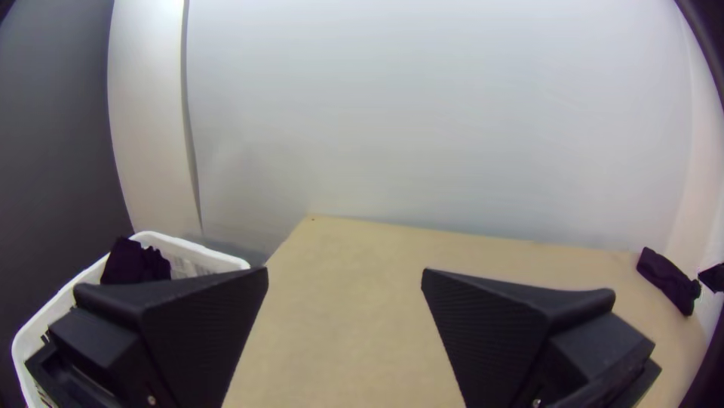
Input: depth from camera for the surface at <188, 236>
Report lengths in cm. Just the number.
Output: 83.8
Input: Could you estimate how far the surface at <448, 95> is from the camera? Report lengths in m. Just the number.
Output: 0.486
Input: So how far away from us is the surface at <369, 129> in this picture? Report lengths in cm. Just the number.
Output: 55.2
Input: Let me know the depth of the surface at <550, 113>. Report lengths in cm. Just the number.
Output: 43.3
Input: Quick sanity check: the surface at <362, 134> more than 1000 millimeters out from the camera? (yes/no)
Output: No.
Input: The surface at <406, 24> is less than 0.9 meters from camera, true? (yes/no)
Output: Yes.
